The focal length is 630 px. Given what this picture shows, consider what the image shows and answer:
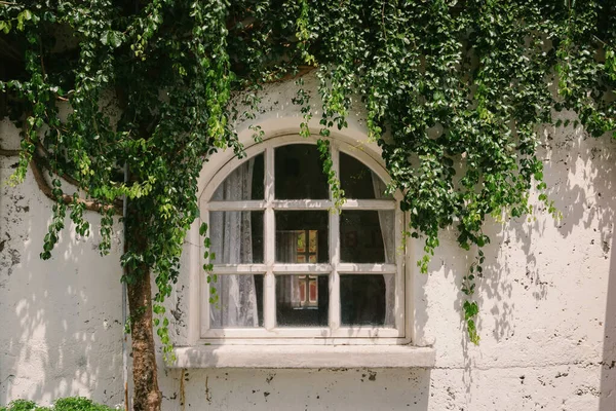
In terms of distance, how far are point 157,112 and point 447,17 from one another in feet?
6.10

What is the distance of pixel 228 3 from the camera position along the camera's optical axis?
3.46 m

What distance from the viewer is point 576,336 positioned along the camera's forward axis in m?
4.09

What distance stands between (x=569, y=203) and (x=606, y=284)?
57 cm

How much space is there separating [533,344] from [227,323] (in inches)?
78.2

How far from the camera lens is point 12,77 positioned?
402 cm

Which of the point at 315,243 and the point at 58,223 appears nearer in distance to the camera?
the point at 58,223

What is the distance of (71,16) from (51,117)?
572mm

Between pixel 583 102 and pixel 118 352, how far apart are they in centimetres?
334

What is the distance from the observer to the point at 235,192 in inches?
166

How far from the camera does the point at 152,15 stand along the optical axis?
11.1ft

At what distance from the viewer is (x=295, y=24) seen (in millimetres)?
3838

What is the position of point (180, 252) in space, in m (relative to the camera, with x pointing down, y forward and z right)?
(0.27, 3.66, -0.74)

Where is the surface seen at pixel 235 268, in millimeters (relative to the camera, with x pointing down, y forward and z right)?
(416, 4172, -477)

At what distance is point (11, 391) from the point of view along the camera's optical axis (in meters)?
3.97

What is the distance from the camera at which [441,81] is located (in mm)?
3846

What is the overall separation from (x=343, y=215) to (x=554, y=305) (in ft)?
4.86

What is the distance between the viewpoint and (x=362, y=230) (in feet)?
13.9

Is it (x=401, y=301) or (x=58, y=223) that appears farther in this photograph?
(x=401, y=301)

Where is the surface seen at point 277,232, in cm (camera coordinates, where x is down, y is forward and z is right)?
(18, 422, -20)
